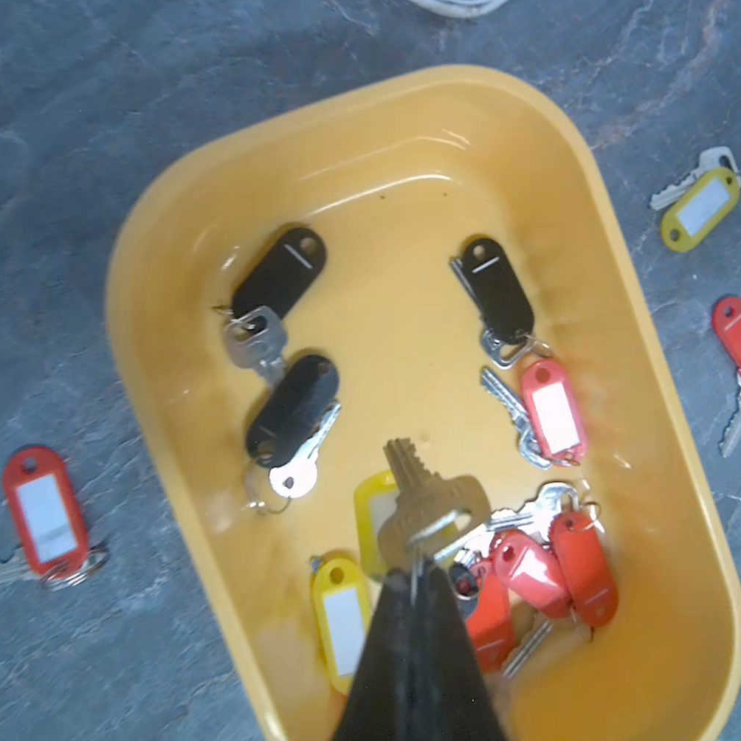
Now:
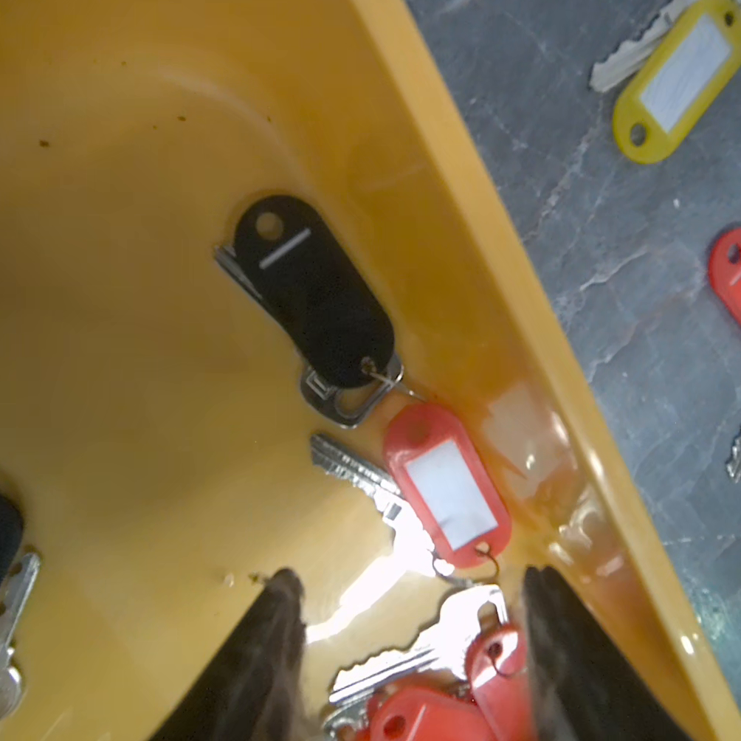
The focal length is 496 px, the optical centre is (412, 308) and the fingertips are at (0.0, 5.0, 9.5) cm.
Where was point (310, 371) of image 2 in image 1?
[487, 331]
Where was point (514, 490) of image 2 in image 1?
[592, 417]
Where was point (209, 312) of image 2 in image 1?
[442, 291]
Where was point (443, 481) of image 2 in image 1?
[551, 408]
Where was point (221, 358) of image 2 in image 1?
[441, 316]
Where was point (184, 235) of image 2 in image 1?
[437, 250]
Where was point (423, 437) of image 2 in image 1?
[544, 379]
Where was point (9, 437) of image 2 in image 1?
[338, 339]
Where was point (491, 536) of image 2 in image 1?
[575, 448]
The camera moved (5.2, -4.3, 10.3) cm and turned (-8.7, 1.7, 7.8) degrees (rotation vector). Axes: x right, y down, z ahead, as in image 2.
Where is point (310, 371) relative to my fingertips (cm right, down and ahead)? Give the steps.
In image 1: (487, 331)
Lens distortion: small
Without the rotation = (487, 331) rotated by (8.7, -1.7, -7.8) degrees = (470, 246)
Parallax in x = 470 − 310 = 160 px
Pixels from centre = 470 − 412 = 58 px
Depth = (focal length × move right − pixels from centre × move ahead) ÷ parallax = (496 × 5.2 − 58 × 10.3) ÷ 160 = (2579.2 − 597.4) ÷ 160 = 1981.8 ÷ 160 = 12.4 cm
Right of the camera = (x − centre x) × depth ÷ focal length = (310 − 412) × 12.4 ÷ 496 = -2.5 cm
Down from the camera = (y − centre y) × depth ÷ focal length = (371 − 308) × 12.4 ÷ 496 = 1.6 cm
Offset = (right, down, depth) − fingertips = (-2.5, 1.6, 12.4) − (0.0, 5.0, 9.5) = (-2.5, -3.4, 2.9) cm
Between the fingers? no
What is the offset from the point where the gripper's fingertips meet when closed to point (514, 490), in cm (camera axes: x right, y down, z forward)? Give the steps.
In image 1: (592, 417)
Lens distortion: small
Without the rotation = (592, 417) rotated by (8.7, -1.7, -7.8) degrees = (580, 316)
Parallax in y = 316 − 490 = -174 px
Pixels from centre = 316 − 308 = 8 px
Depth = (focal length × move down − pixels from centre × move ahead) ÷ parallax = (496 × (-4.3) − 8 × 10.3) ÷ (-174) = (-2132.8 − 82.4) ÷ (-174) = -2215.2 ÷ (-174) = 12.7 cm
Right of the camera ≈ 2.6 cm
Down from the camera ≈ 4.4 cm
Offset = (right, down, depth) − fingertips = (2.6, 4.4, 12.7) − (0.0, 5.0, 9.5) = (2.6, -0.6, 3.2) cm
Between the fingers? no
